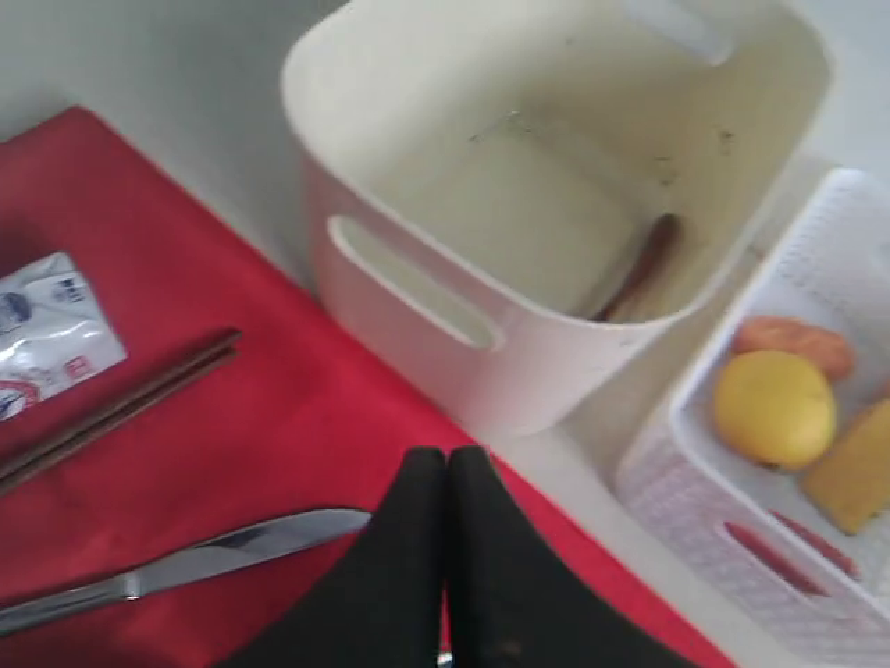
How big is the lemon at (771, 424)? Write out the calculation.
True size ≈ 5.5 cm
Edges: (763, 462), (788, 354)
Size in pixels = √((788 - 763)² + (462 - 354)²) = 111 px
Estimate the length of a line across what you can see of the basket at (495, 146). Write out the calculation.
True size ≈ 17.6 cm
Edges: (309, 218), (761, 218)
Size in pixels = 761 - 309 = 452 px
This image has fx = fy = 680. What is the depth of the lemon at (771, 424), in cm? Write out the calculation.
Depth = focal length × true size / size in pixels = 680 × 5.5 / 111 = 33.7 cm
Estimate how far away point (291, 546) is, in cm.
29.9
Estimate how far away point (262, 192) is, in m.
0.39
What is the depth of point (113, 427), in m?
0.31
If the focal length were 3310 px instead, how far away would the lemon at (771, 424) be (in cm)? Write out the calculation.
Depth = focal length × true size / size in pixels = 3310 × 5.5 / 111 = 164.0 cm
